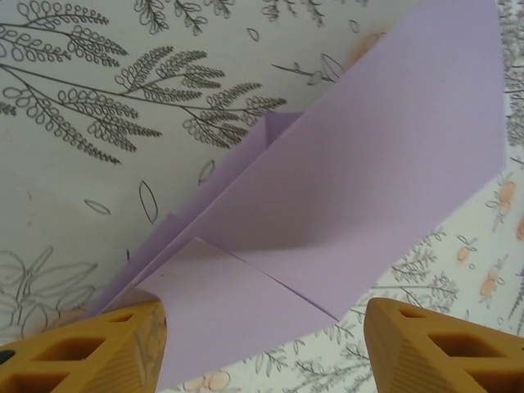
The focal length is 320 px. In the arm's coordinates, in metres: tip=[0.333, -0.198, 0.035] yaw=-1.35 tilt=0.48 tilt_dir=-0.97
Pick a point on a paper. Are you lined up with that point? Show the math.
Paper: at (230, 313)
Where the gripper would land: (236, 280)
Error right in the image ≈ -0.003 m
Error up in the image ≈ -0.013 m
Image right, in the arm's axes = (cos(yaw), sin(yaw)) = (cos(-1.35), sin(-1.35)) = (0.219, -0.976)
Image up, in the arm's axes = (-sin(yaw), cos(yaw)) = (0.976, 0.219)
Move = error right × image right + error up × image up = -0.003 × (0.219, -0.976) + (-0.013) × (0.976, 0.219) = (-0.013, 0.000) m
New position = tip + move = (0.333, -0.198) + (-0.013, 0.000) = (0.320, -0.198) m
Length of the move = √((-0.013)² + 0.000²) = 0.013 m
Lined up (within 0.02 m)? 0.013 < 0.02, so yes
